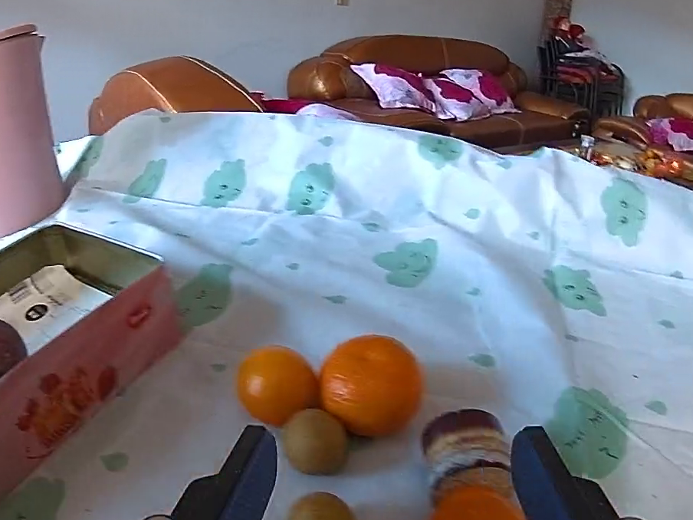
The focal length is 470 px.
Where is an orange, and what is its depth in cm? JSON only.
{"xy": [370, 378], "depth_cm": 19.5}
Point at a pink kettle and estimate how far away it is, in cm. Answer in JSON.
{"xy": [0, 194], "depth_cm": 34.6}
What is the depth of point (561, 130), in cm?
297.3
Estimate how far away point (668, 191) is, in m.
0.37
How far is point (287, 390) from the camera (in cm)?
19.5
